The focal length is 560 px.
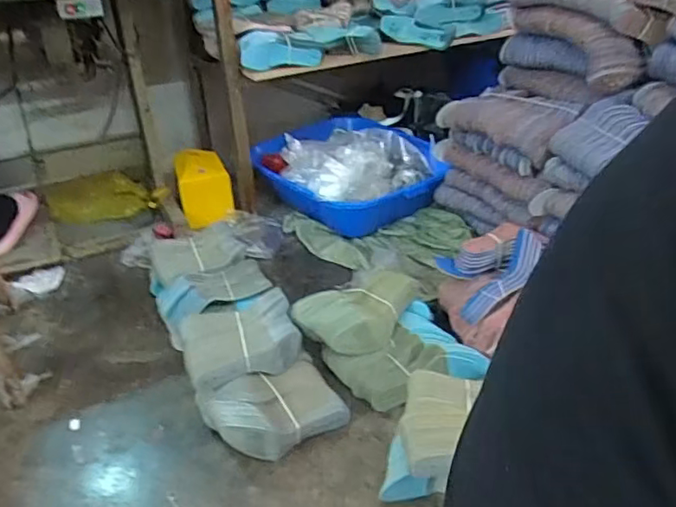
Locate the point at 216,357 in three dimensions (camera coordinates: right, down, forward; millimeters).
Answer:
(-240, 207, 1106)

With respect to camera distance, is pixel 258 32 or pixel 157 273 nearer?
pixel 157 273

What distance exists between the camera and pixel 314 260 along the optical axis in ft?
5.308

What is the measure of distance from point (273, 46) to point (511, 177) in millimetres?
726

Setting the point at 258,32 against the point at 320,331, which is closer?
the point at 320,331

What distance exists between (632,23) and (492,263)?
0.633 meters

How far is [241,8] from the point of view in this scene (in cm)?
175.7

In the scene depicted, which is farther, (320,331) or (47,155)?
(47,155)

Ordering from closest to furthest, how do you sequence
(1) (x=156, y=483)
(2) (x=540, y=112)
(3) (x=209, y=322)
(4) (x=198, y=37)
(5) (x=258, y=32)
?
(1) (x=156, y=483)
(3) (x=209, y=322)
(2) (x=540, y=112)
(5) (x=258, y=32)
(4) (x=198, y=37)

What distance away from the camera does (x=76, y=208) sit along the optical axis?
1.888m

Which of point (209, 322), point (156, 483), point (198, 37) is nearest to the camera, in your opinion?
point (156, 483)

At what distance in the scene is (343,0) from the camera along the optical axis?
1.841 meters

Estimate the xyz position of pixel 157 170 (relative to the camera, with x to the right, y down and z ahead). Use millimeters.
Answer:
(-639, -296, 1982)

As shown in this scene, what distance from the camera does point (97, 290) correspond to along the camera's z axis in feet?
5.074

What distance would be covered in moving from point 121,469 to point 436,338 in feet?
2.192

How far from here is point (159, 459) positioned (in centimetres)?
105.8

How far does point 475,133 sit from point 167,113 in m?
1.045

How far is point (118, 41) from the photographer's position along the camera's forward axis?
1.532m

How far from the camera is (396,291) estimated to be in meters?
1.289

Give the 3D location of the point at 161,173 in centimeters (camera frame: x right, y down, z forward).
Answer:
(-62.8, -28.5, 198.7)

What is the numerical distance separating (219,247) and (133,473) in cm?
61.4

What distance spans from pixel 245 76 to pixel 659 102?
1045 millimetres

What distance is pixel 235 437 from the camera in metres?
1.029
